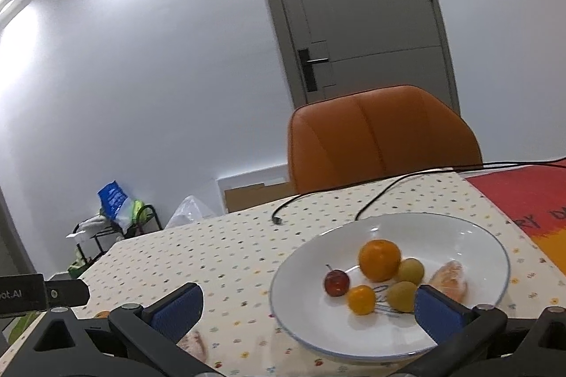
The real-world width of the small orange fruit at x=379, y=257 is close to 4.0 cm.
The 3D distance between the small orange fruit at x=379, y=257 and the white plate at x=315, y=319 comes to 8.2 cm.
